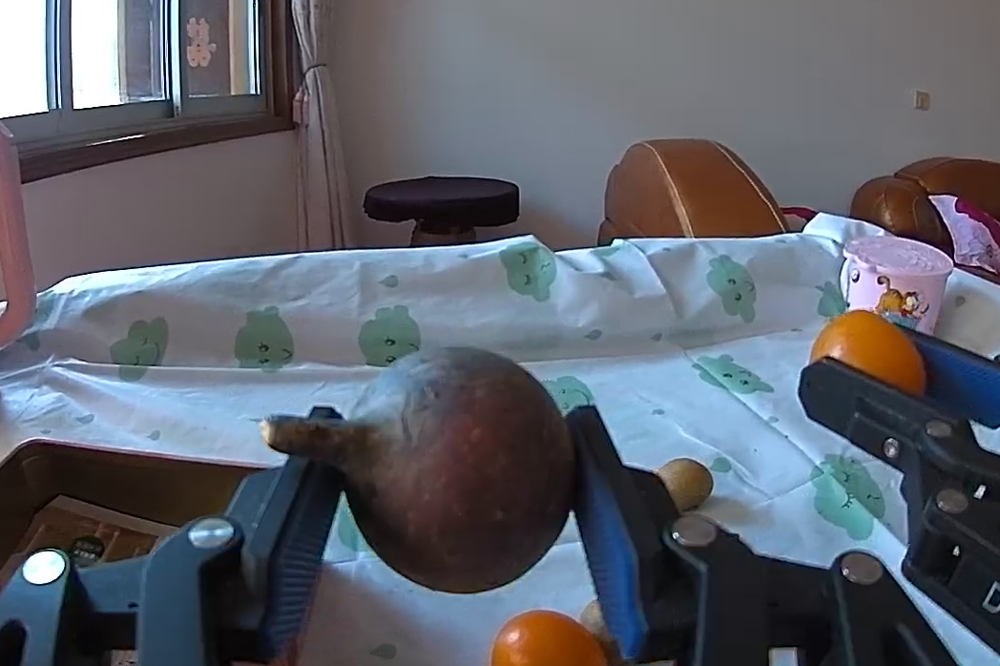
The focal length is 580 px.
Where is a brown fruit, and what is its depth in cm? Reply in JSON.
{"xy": [456, 457], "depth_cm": 9.2}
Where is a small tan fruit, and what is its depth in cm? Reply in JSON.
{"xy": [689, 484], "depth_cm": 24.4}
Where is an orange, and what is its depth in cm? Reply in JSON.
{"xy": [546, 660], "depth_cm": 14.9}
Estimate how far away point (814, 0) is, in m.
2.040
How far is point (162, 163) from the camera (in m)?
1.541
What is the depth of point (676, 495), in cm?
24.2
